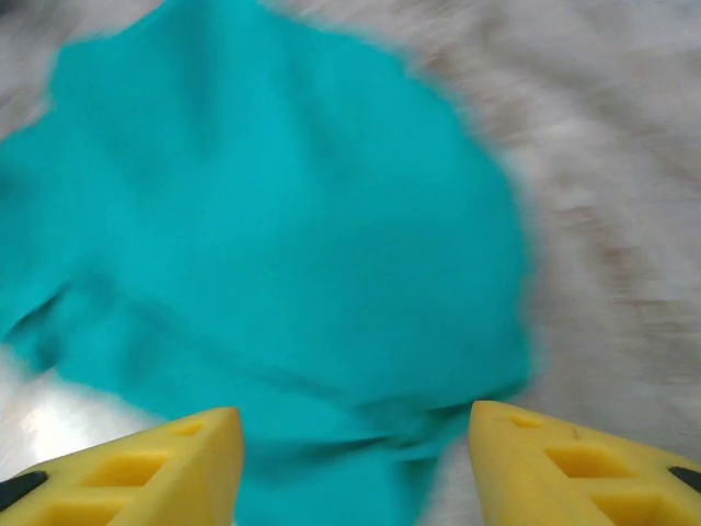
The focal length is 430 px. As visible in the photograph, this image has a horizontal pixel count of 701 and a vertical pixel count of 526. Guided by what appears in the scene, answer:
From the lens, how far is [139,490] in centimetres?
6.0

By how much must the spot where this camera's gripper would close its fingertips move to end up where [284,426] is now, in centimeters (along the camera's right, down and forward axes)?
(-3.1, 3.7, 9.5)

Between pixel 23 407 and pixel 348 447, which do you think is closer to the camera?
pixel 348 447

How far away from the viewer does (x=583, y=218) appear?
0.867 ft

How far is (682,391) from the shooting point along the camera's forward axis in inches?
8.99

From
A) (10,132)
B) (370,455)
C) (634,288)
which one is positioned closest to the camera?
(370,455)

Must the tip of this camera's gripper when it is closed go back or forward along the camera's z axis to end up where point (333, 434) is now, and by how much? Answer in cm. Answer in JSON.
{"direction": "forward", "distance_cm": 9.3}

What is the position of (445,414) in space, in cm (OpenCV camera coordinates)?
(4.3, 7.0, 19.8)

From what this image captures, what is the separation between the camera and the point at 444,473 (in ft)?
0.707

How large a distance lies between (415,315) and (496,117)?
16.5cm

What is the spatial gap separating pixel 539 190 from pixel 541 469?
240mm

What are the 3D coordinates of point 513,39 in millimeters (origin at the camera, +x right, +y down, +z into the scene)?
(120, -166, 315)

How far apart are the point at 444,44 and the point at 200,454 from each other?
1.063ft

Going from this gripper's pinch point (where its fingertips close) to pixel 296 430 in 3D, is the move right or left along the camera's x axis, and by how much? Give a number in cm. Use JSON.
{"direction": "left", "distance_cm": 2.6}

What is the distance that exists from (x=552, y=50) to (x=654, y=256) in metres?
0.166

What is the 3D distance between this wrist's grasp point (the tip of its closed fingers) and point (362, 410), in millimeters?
101

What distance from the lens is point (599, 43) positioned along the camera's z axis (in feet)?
1.031

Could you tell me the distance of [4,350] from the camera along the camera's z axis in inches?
9.30

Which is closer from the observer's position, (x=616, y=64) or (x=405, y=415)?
(x=405, y=415)

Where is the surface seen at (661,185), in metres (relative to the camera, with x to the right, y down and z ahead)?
(0.199, -0.050, 0.272)

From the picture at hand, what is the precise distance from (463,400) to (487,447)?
12.5 centimetres

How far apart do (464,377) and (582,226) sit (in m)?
0.131

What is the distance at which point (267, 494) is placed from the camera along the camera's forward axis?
0.184 metres

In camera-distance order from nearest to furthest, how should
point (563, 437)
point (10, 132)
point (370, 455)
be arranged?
point (563, 437) < point (370, 455) < point (10, 132)

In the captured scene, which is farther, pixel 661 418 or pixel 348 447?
pixel 661 418

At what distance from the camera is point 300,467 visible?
185 mm

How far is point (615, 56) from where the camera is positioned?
0.310 meters
